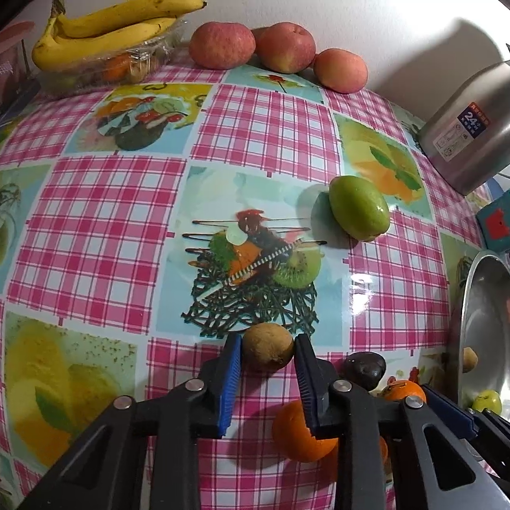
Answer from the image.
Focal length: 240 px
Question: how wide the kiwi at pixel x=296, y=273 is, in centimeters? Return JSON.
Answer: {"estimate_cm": 2.1}

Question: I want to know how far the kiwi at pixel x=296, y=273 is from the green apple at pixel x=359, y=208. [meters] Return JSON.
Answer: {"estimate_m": 0.059}

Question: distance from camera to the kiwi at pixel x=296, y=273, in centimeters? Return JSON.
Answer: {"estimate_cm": 15.2}

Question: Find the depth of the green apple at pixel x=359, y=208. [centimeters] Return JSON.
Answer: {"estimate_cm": 14.2}

